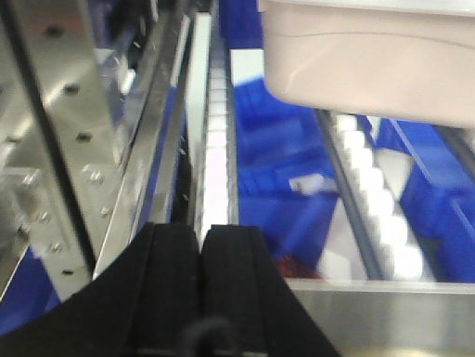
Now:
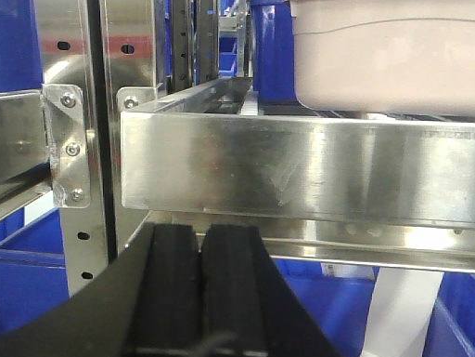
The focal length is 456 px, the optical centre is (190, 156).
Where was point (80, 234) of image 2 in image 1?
[64, 272]
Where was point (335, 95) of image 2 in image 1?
[305, 95]
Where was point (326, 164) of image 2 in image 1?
hidden
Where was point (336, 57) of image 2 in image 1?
[307, 61]
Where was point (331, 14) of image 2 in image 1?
[303, 19]
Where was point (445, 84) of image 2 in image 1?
[418, 95]
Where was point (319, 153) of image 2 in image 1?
hidden
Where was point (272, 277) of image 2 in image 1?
on the gripper
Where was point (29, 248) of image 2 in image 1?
hidden
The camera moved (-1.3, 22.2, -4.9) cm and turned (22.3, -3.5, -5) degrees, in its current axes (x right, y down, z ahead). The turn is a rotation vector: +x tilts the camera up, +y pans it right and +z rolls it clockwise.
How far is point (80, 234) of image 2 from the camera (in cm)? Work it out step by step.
Match in image 1: (64, 272)
Lens distortion: small
With the camera's turn undone = (64, 272) rotated by (-22.3, 3.5, 5) degrees = (52, 476)
Shift in y = 476 - 234 = 242 px
Pixels from centre = 476 - 156 = 320 px
Depth = (focal length * move down - pixels from centre * move ahead) / shift = (456 * 22.2 - 320 * (-4.9)) / 242 = (10123.2 - (-1568)) / 242 = 11691.2 / 242 = 48.3 cm
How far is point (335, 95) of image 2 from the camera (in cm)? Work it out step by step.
Match in image 1: (305, 95)
Lens distortion: small
With the camera's turn undone = (305, 95) rotated by (-22.3, 3.5, 5) degrees = (336, 288)
Shift in y = 288 - 95 = 193 px
Pixels from centre = 288 - 156 = 132 px
Depth = (focal length * move down - pixels from centre * move ahead) / shift = (456 * 22.2 - 132 * (-4.9)) / 193 = (10123.2 - (-646.8)) / 193 = 10770 / 193 = 55.8 cm
